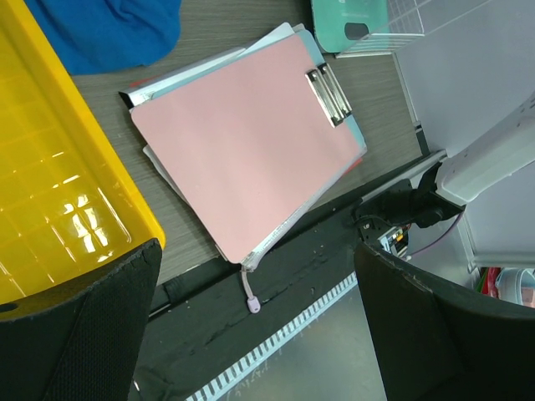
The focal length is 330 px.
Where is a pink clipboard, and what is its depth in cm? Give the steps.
Pixel: (244, 138)
Edge pixels: (212, 73), (299, 206)
Span in the image = √((299 − 212)² + (206 − 73)²) = 159 px
True span ≈ 21.7 cm
Depth = focal length × true span / span in the image = 330 × 21.7 / 159 = 45.0 cm
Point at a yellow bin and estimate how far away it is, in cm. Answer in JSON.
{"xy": [75, 212], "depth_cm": 33.3}
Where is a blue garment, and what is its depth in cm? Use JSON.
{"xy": [97, 37], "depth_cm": 33.5}
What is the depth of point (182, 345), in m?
0.38
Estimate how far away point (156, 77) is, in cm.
40.2
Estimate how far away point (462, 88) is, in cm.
75.0
